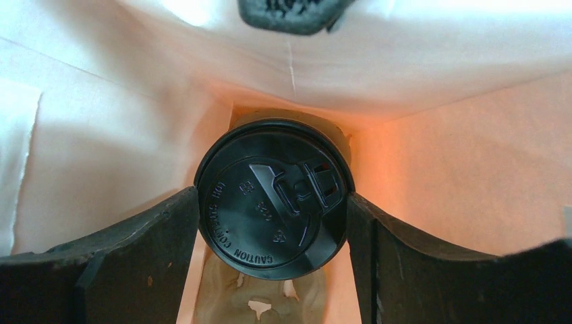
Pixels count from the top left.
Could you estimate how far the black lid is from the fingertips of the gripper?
0.010 metres
